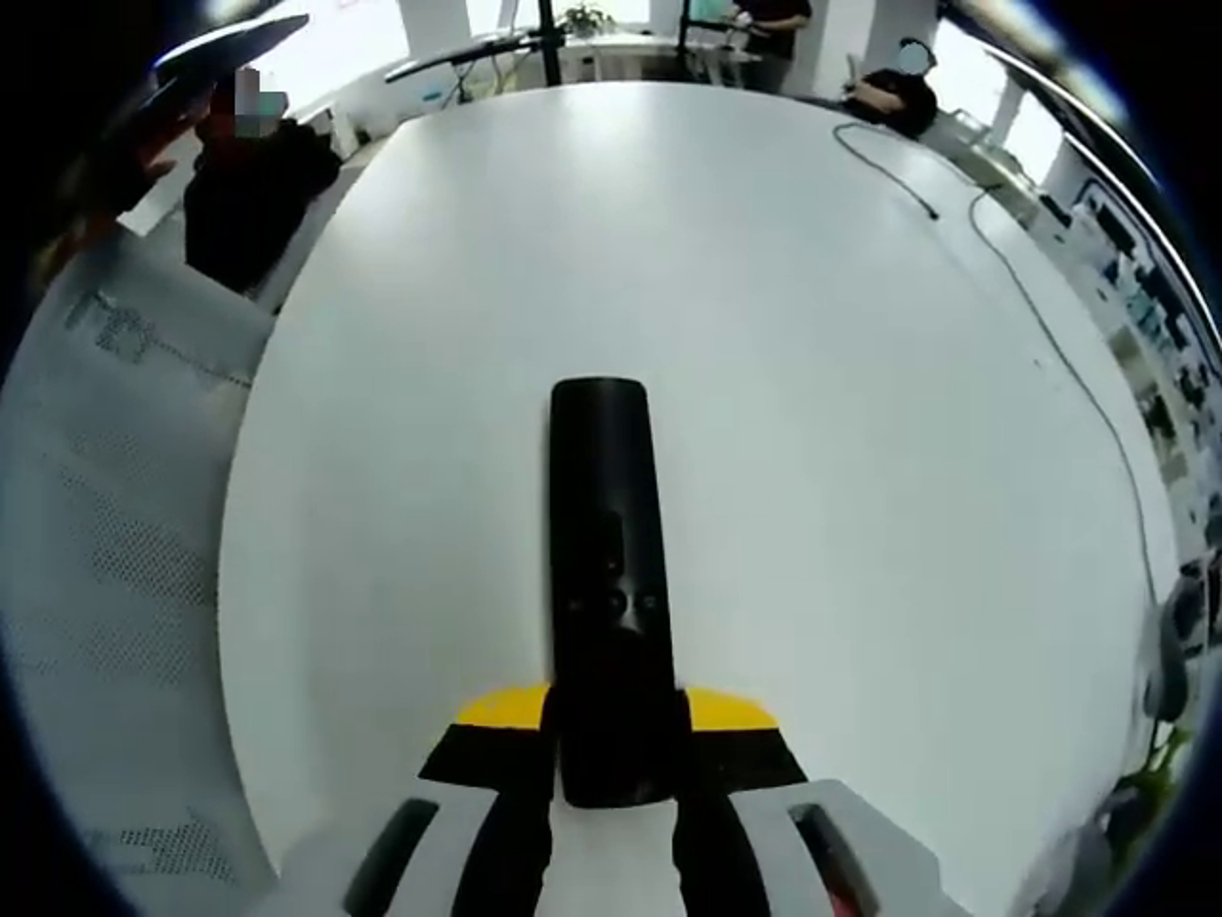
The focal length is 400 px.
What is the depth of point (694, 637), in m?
0.131
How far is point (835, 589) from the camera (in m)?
0.134
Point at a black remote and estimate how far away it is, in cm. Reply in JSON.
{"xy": [617, 707], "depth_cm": 10.5}
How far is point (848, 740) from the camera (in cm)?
11.2
